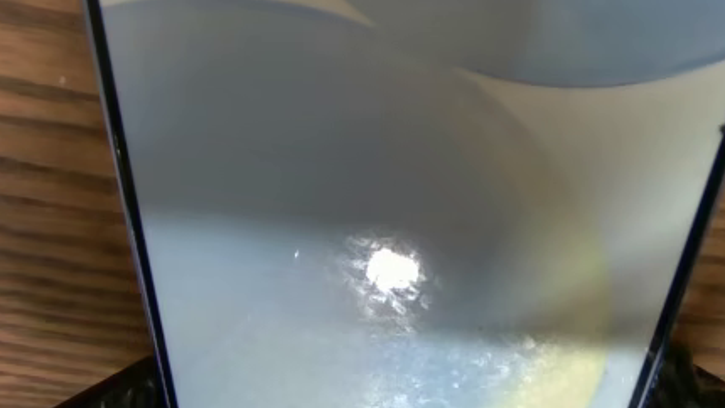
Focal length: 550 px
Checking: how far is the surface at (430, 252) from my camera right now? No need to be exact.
approx. 3 inches
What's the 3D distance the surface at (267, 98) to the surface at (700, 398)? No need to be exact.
approx. 3 inches
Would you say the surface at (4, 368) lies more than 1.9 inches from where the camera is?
yes
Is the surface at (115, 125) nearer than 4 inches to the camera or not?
yes
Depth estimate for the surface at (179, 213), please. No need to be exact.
approx. 3 inches
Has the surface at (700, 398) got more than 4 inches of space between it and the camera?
no
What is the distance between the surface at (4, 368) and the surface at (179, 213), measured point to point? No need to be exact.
approx. 2 inches
